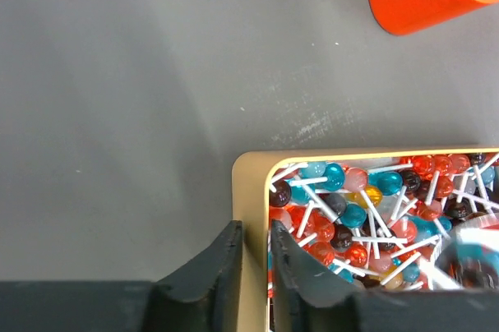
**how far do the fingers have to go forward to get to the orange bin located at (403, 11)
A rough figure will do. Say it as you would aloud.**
nine centimetres

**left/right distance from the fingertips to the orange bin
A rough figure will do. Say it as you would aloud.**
eight centimetres right

